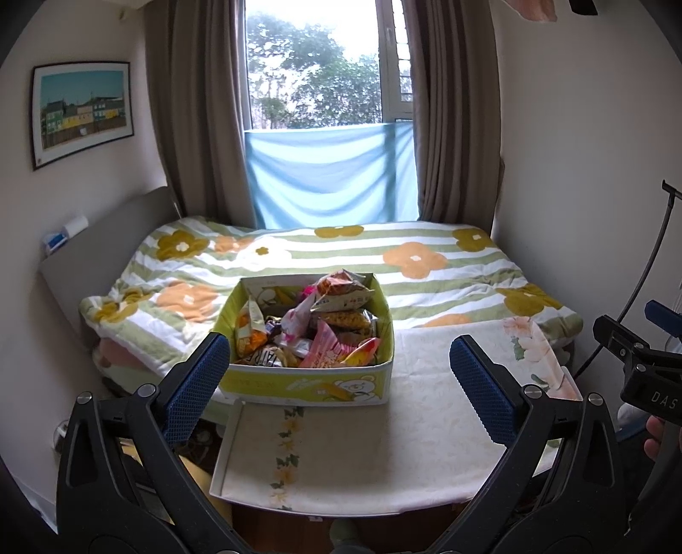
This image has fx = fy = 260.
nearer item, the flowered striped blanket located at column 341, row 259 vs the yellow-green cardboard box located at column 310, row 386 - the yellow-green cardboard box
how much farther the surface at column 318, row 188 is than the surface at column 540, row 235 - 626 mm
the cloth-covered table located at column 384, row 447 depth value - 351 mm
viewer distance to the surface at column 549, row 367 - 415 mm
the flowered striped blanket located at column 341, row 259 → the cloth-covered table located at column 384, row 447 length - 969 mm
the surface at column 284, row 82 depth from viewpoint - 1430 mm
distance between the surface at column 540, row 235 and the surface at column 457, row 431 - 1127 mm
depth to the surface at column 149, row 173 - 1314 mm
